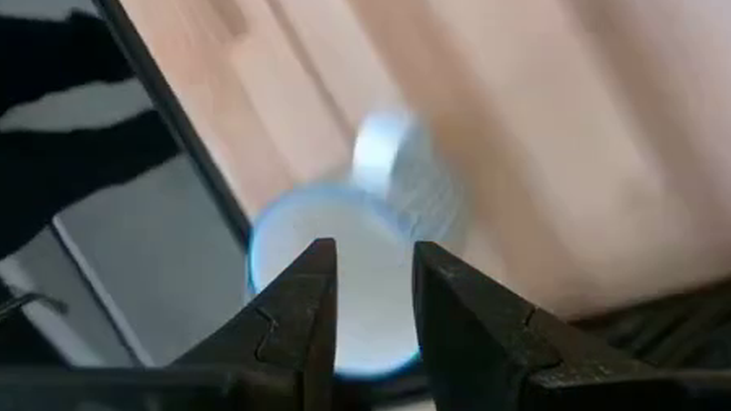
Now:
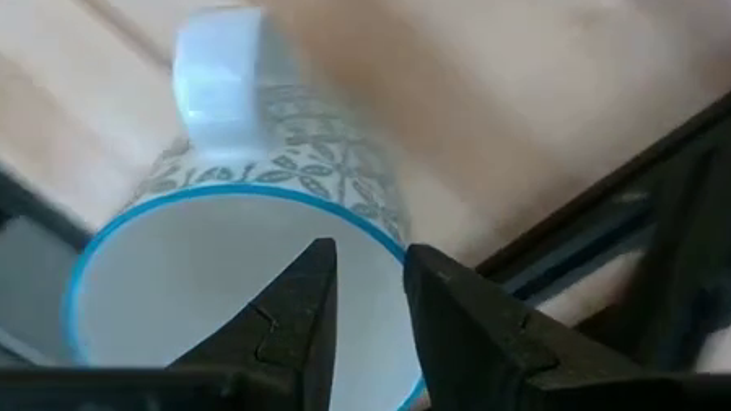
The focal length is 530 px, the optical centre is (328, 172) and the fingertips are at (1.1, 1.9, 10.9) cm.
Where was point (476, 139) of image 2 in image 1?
[532, 238]
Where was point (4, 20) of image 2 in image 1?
[250, 60]
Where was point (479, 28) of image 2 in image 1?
[557, 167]
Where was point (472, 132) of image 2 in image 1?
[531, 233]
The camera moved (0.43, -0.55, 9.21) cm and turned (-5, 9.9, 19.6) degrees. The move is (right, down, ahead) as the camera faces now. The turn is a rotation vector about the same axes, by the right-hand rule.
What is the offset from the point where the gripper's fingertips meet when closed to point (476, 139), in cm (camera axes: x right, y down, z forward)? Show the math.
Same point in image 1: (532, 238)
Lens distortion: small
With the camera's turn undone = (532, 238) rotated by (5, -9.9, -19.6) degrees = (436, 137)
Parallax in x = 436 - 476 = -40 px
Pixels from centre = 436 - 328 = 108 px
Depth = (focal length * move right - pixels from centre * move ahead) / parallax = (530 * 0.43 - 108 * 9.21) / (-40) = (227.9 - 994.68) / (-40) = -766.78 / (-40) = 19.2 cm
Right of the camera = (x - centre x) * depth / focal length = (476 - 328) * 19.2 / 530 = 5.4 cm
Down from the camera = (y - centre y) * depth / focal length = (139 - 172) * 19.2 / 530 = -1.2 cm
Offset = (right, down, depth) - fingertips = (5.4, -1.2, 19.2) - (1.1, 1.9, 10.9) = (4.3, -3.1, 8.3) cm
Between the fingers? no
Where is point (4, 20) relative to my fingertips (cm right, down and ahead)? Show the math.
Same point in image 1: (250, 60)
Lens distortion: small
With the camera's turn undone = (250, 60) rotated by (5, -9.9, -19.6) degrees = (108, 56)
Parallax in x = 108 - 4 = 104 px
Pixels from centre = 108 - 328 = -220 px
Depth = (focal length * move right - pixels from centre * move ahead) / parallax = (530 * 0.43 - (-220) * 9.21) / 104 = (227.9 - (-2026.2)) / 104 = 2254.1 / 104 = 21.7 cm
Right of the camera: about -13.4 cm
Down from the camera: about -6.3 cm
Offset = (right, down, depth) - fingertips = (-13.4, -6.3, 21.7) - (1.1, 1.9, 10.9) = (-14.5, -8.2, 10.8) cm
Between the fingers? no
